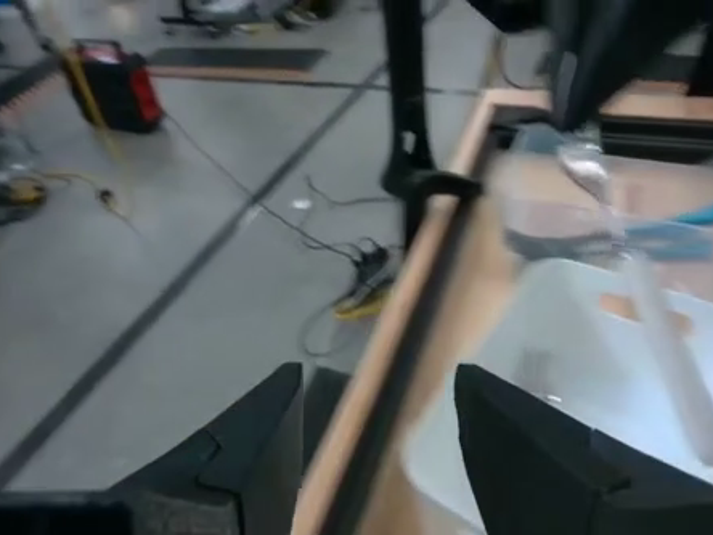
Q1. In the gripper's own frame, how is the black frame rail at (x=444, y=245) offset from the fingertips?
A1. Right 3.5 in, down 2.6 in, forward 14.4 in.

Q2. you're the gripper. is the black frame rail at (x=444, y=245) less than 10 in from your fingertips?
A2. Nope.

